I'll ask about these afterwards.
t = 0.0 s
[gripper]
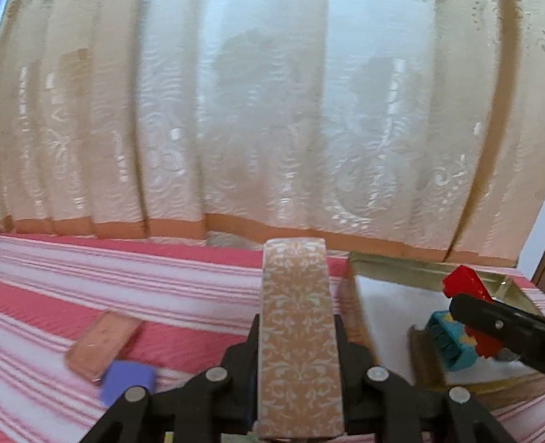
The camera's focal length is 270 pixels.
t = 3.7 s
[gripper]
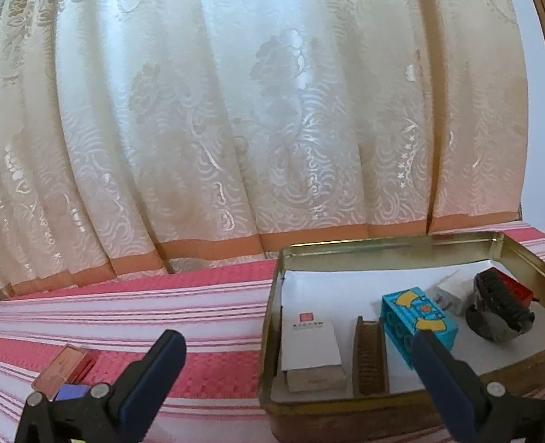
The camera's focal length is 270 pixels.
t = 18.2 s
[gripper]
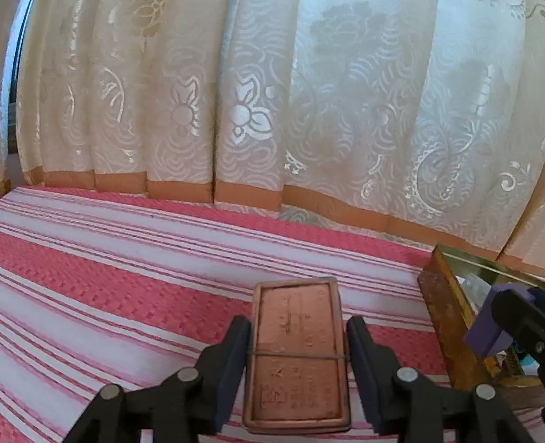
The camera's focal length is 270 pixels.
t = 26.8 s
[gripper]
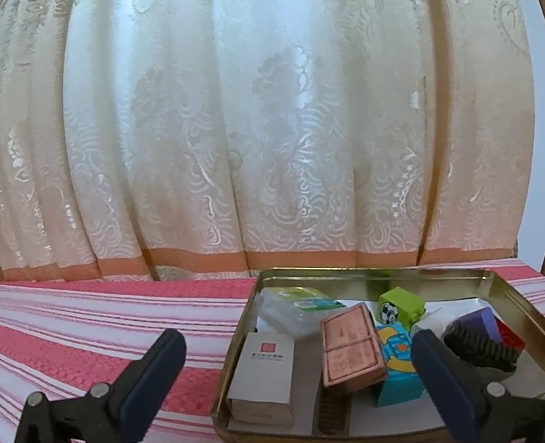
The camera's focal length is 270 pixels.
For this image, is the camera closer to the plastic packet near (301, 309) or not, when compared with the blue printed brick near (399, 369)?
No.
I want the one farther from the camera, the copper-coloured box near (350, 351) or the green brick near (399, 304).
The green brick.
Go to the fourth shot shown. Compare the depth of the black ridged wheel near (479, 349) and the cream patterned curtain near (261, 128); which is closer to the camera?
The black ridged wheel.
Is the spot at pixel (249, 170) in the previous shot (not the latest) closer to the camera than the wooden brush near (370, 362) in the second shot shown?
No.
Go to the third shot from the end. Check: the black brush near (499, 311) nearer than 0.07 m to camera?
No.
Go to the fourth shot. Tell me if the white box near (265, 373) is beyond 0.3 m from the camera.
No.
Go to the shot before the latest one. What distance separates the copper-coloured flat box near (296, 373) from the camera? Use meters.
Approximately 0.094 m.
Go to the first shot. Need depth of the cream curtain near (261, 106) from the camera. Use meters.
Approximately 0.318 m.
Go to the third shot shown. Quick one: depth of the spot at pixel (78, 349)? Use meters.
Approximately 0.140 m.
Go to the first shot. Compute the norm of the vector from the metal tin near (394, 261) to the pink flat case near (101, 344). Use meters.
Approximately 0.336 m.
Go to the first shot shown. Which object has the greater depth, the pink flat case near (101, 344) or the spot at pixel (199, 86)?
The spot at pixel (199, 86).
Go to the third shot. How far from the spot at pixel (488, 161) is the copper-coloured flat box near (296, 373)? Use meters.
Approximately 0.389 m.
